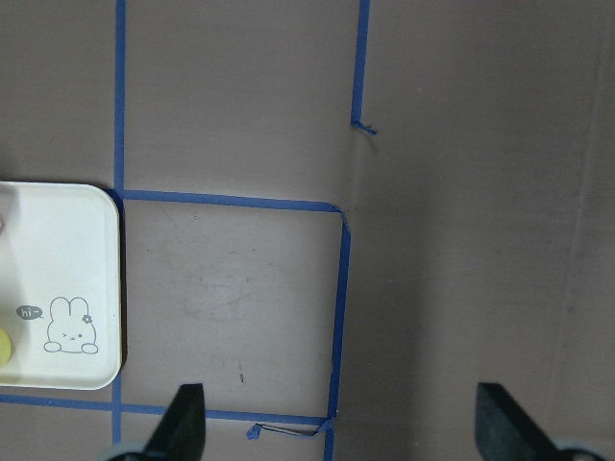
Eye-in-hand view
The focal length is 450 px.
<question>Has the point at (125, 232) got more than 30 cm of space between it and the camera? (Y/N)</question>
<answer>Y</answer>
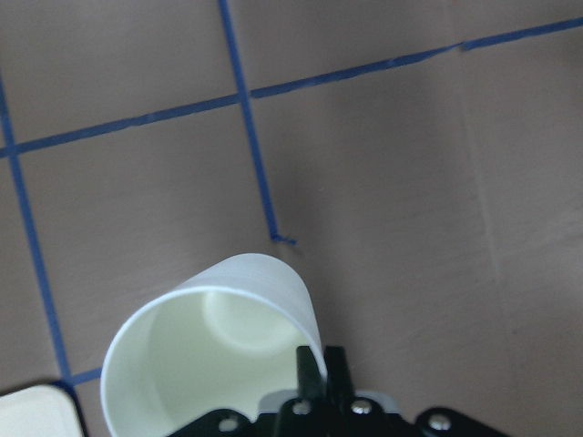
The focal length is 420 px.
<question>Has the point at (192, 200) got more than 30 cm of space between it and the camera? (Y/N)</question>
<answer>Y</answer>
